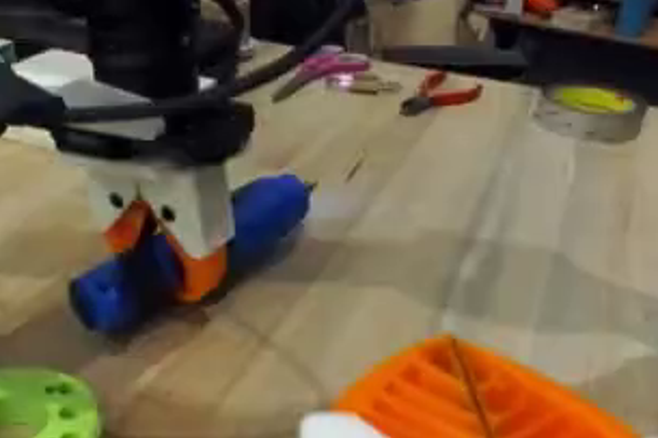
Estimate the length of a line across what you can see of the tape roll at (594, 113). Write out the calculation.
Actual size: about 10.3 cm
Edge pixels: (537, 103), (641, 121)
Size in pixels = sqrt((641 - 537)^2 + (121 - 103)^2) = 106 px
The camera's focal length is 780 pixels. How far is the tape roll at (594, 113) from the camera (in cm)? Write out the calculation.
Distance from the camera = focal length * actual size / size in pixels = 780 * 10.3 / 106 = 75.8 cm
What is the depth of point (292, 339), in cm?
48.0
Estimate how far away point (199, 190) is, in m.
0.397
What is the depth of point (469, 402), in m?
0.144
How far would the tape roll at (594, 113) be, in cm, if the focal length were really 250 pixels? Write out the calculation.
Distance from the camera = focal length * actual size / size in pixels = 250 * 10.3 / 106 = 24.3 cm
